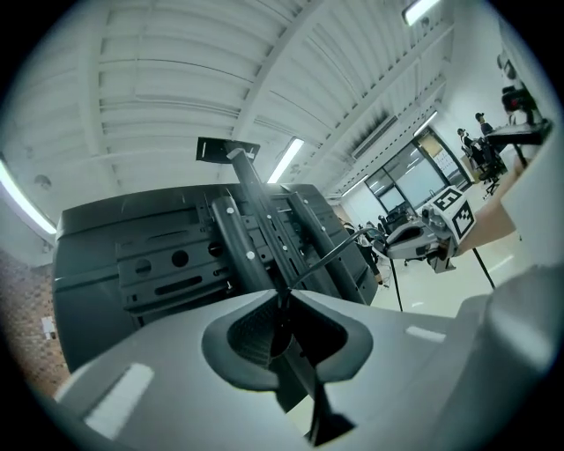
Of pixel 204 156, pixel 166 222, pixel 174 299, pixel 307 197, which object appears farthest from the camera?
pixel 307 197

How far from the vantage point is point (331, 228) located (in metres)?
0.468

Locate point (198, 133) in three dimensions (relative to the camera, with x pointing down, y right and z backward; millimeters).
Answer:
(-1015, -914, -1137)

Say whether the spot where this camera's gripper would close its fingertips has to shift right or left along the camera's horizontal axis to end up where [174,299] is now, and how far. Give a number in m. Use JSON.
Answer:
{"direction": "left", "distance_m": 0.181}

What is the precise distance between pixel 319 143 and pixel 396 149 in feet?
13.317

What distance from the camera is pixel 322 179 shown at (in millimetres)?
3618

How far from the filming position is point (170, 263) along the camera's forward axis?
0.181 m

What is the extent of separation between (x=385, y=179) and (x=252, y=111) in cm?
553.1

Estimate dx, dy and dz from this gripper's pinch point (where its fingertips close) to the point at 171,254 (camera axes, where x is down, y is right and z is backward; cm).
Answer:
(-0.4, -20.1, -8.0)

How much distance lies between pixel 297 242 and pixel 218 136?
165.5cm

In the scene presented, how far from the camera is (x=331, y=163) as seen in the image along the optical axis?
10.009 feet

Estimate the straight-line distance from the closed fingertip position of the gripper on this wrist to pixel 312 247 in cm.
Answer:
26.7

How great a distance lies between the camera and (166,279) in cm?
16.5

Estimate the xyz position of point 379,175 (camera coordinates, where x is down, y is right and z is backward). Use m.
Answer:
(-2.033, 3.921, -4.476)

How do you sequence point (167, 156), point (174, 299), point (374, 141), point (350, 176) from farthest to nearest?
1. point (350, 176)
2. point (374, 141)
3. point (167, 156)
4. point (174, 299)

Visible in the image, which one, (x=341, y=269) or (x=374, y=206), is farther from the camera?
(x=374, y=206)

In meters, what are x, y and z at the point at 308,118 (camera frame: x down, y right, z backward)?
(-1.574, 0.389, -1.609)

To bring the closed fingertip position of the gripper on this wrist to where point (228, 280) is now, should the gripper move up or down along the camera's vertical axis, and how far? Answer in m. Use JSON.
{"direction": "down", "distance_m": 0.047}

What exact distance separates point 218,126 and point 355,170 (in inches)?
183.91

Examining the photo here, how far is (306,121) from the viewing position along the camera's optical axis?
64.95 inches

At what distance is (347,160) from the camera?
3.253 metres

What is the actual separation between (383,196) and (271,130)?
5096 mm

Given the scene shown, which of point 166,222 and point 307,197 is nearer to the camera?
point 166,222

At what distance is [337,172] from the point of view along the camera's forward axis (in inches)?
142.38

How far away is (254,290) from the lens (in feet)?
0.633

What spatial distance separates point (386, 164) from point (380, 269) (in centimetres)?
421.3
